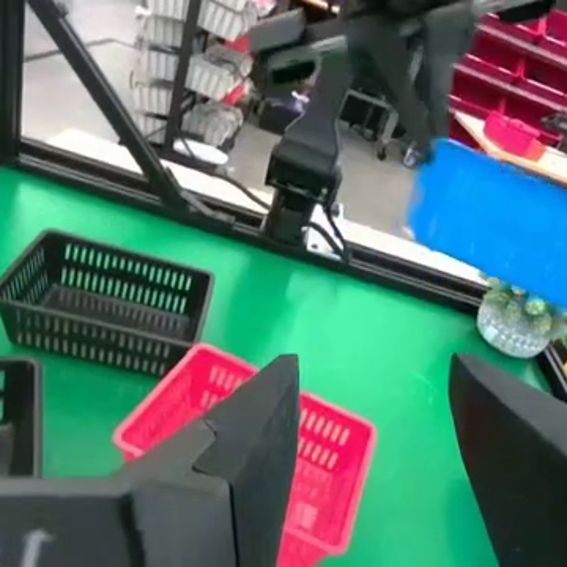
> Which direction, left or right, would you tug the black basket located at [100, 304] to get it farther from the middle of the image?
left
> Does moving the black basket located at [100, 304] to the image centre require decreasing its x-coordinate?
no
